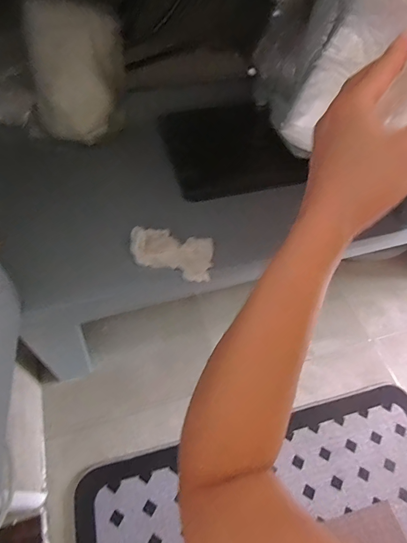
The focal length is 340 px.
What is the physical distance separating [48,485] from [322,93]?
0.619 meters

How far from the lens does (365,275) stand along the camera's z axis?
75.9cm

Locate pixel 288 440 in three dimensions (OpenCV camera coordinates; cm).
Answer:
(13.9, 27.6, 55.3)

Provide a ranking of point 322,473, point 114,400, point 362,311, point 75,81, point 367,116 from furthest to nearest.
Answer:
point 362,311
point 114,400
point 322,473
point 75,81
point 367,116

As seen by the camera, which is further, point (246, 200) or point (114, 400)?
point (114, 400)

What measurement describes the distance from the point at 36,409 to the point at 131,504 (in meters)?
0.209

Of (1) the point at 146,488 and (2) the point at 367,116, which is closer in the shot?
(2) the point at 367,116

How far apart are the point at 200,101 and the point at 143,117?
0.329 ft

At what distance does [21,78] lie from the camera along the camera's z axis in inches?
19.72

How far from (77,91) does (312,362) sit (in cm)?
59.7

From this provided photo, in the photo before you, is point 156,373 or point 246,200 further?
point 156,373

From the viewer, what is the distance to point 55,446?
1.765 feet

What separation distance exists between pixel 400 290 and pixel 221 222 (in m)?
0.483

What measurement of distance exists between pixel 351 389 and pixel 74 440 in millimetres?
482

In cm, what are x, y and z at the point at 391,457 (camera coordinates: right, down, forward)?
(30.2, 30.0, 54.6)

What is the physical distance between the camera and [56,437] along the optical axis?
0.545m

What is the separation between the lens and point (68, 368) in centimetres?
57.9

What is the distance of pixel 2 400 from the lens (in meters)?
0.307

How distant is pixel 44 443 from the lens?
0.535 meters

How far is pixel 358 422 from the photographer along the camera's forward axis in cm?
57.4

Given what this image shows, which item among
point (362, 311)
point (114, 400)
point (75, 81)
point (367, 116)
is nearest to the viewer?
point (367, 116)

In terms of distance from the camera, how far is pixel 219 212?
0.505 meters

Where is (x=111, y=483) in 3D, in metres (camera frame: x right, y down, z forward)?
(-0.138, 0.319, 0.512)
